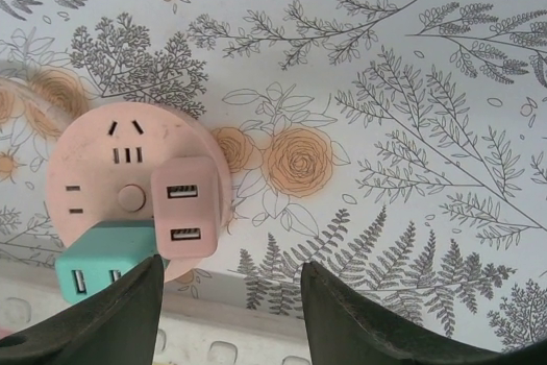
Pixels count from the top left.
With respect to the gripper's fingertips, which is farther: the teal plastic plug at pixel (104,265) or the white power strip? white power strip
With the gripper camera fixed, should the round pink plastic socket be shifted right or left to centre it horizontally? right
Relative to the teal plastic plug at pixel (104,265), where is the pink rectangular plug at pixel (184,208) along the camera's left/right, up/down and forward/back axes? In cm, please. Roughly is fine. right 4, then up 3, then back 0
